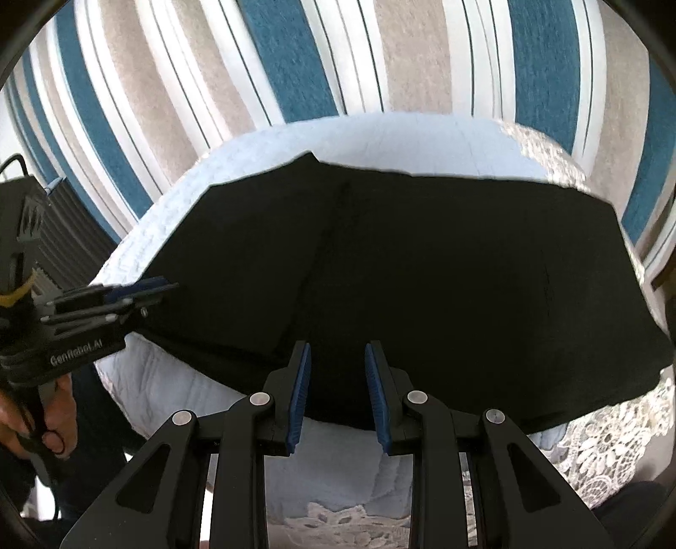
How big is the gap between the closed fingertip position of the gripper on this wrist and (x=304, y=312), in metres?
0.04

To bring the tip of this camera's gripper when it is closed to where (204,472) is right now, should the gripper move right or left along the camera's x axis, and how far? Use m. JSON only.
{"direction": "left", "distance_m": 0.042}

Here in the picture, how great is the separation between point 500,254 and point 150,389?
298 millimetres

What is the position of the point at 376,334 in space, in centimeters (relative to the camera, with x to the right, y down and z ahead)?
(2.3, 3.0, 14.7)

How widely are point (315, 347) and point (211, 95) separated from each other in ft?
2.17

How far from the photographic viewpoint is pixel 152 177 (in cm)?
66.3

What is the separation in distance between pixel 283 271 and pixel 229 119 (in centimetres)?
58.5

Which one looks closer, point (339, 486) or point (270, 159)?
point (339, 486)

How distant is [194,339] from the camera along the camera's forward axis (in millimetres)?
172

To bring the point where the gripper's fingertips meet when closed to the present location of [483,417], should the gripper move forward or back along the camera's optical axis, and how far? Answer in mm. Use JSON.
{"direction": "back", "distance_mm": 65}

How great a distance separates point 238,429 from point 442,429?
0.06 metres

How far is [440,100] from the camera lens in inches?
16.25

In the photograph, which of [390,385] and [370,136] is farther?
[370,136]

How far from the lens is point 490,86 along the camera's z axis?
1.145 feet

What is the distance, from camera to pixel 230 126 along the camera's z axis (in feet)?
1.81

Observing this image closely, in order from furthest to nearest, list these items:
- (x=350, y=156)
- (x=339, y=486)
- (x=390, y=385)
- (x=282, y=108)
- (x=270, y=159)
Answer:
1. (x=282, y=108)
2. (x=270, y=159)
3. (x=350, y=156)
4. (x=339, y=486)
5. (x=390, y=385)

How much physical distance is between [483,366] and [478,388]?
13 millimetres

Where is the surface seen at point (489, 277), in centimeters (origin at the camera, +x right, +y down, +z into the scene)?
(9.9, -0.4, 14.8)

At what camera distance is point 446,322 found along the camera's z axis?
0.460 feet

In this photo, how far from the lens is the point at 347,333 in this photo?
0.15m

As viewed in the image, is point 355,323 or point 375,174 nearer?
point 355,323

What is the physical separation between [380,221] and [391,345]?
10.1cm

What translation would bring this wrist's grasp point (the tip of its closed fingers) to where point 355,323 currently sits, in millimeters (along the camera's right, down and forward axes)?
(10, -12, 25)

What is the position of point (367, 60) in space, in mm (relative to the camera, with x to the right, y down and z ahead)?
(67, -472, 398)

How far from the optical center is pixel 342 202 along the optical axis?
0.723 feet

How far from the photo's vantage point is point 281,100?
47.8 centimetres

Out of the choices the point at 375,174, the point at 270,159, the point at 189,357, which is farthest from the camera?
the point at 270,159
